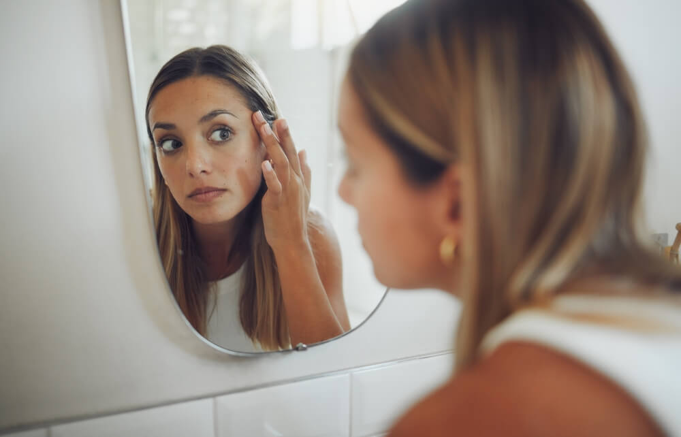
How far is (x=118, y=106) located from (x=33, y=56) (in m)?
0.09

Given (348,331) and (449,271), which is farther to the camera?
(348,331)

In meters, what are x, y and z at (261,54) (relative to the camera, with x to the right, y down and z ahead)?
(-0.09, -0.18, 0.58)

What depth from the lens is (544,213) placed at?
342 mm

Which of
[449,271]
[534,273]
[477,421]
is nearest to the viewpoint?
[477,421]

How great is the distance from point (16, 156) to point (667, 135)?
1030 mm

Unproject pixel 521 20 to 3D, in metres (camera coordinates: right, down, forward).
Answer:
(0.12, -0.13, 0.35)

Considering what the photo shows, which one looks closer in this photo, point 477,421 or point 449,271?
point 477,421

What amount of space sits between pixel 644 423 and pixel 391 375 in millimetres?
523

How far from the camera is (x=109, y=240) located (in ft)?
1.94

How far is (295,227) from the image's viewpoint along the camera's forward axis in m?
0.62

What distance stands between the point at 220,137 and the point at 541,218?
1.16 feet

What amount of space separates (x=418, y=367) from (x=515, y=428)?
1.79 ft

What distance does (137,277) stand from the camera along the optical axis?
23.9 inches

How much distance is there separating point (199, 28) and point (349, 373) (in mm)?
491

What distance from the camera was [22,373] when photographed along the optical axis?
0.57m

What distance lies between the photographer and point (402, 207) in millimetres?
398

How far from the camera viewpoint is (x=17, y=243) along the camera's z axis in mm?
555

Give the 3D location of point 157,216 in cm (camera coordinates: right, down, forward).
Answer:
(-21, 0, 58)

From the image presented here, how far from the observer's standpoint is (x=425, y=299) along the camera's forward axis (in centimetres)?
78

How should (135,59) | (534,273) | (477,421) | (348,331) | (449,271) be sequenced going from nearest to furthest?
(477,421)
(534,273)
(449,271)
(135,59)
(348,331)

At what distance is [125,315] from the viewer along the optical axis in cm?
61

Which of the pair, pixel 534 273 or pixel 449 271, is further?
pixel 449 271
